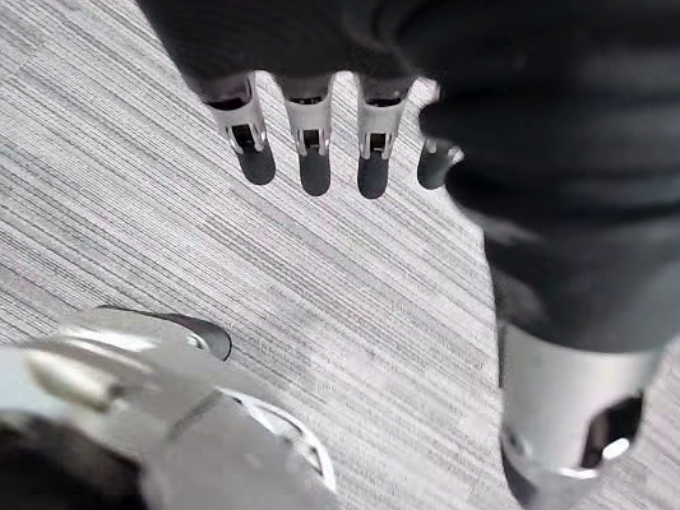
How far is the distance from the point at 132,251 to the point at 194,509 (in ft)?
1.578

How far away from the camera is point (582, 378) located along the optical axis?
0.068 metres

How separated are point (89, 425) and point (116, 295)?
0.445 metres

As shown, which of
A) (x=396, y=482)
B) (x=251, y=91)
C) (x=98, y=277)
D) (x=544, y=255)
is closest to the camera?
(x=544, y=255)

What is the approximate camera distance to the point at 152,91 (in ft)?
1.830

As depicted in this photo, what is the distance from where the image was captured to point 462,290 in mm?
633

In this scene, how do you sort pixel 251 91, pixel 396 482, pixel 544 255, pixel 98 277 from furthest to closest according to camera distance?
pixel 396 482
pixel 98 277
pixel 251 91
pixel 544 255

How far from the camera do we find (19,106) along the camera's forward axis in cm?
51.7

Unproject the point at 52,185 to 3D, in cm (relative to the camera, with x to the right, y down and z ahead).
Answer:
(-36.1, -8.6, 51.2)

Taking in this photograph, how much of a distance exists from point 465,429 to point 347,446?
7.69 inches

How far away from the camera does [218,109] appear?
136 millimetres

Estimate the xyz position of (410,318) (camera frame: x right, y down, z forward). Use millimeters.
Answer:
(112, 101, 604)

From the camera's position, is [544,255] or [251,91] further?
[251,91]

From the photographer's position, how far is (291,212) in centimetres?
58.9

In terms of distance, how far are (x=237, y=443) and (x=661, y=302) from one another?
12.9 cm

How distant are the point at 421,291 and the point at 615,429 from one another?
1.800 feet

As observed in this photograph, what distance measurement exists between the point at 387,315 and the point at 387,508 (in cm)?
28.5

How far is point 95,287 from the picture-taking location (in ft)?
1.636

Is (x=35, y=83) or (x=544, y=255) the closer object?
(x=544, y=255)

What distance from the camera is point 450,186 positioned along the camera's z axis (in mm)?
74

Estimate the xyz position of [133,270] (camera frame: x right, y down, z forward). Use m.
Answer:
(-0.266, 0.022, 0.512)

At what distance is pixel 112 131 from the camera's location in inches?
21.15

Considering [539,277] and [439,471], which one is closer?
[539,277]
